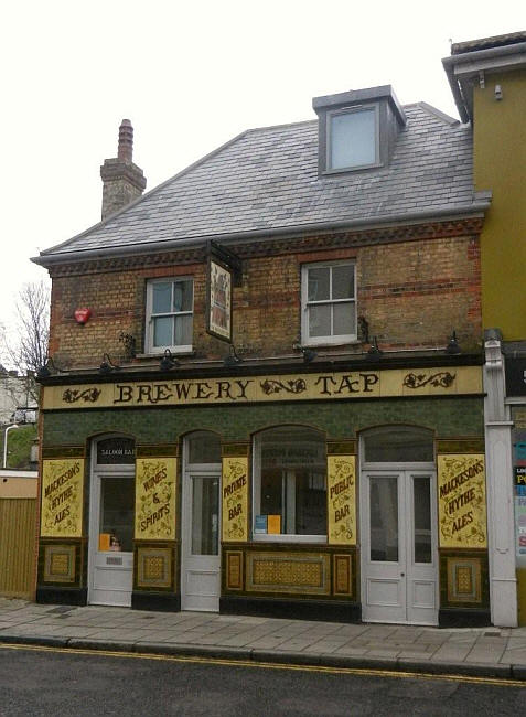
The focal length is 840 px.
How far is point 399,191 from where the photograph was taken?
14812 millimetres

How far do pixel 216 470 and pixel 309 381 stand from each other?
2.36 m

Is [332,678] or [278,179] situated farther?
[278,179]

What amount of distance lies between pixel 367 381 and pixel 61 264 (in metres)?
6.66

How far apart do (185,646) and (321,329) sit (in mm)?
5837

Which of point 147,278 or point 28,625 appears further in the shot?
point 147,278

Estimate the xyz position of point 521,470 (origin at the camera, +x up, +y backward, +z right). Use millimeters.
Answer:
(-1696, -12695, 3910)

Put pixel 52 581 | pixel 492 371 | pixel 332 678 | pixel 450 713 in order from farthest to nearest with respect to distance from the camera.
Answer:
pixel 52 581
pixel 492 371
pixel 332 678
pixel 450 713

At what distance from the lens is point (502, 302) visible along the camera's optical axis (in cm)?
1323

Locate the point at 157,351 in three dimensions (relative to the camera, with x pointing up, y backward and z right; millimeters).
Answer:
(134, -15617, -1973)

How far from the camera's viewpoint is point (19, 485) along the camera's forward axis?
25844 millimetres

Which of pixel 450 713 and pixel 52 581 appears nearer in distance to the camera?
pixel 450 713

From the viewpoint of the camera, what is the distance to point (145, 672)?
33.4 feet

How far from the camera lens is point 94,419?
1556 centimetres

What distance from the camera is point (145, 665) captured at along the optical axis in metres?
10.6

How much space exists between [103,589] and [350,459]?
5247 mm

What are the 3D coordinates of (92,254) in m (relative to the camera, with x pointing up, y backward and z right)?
(1.99, -15.99, -3.26)

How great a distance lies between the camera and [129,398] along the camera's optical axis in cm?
1532

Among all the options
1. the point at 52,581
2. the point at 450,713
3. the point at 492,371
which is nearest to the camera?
the point at 450,713

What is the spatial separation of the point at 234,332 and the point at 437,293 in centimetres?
363

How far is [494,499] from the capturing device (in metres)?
12.7

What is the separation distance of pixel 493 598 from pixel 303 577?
9.91 ft

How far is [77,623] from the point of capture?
13.4m
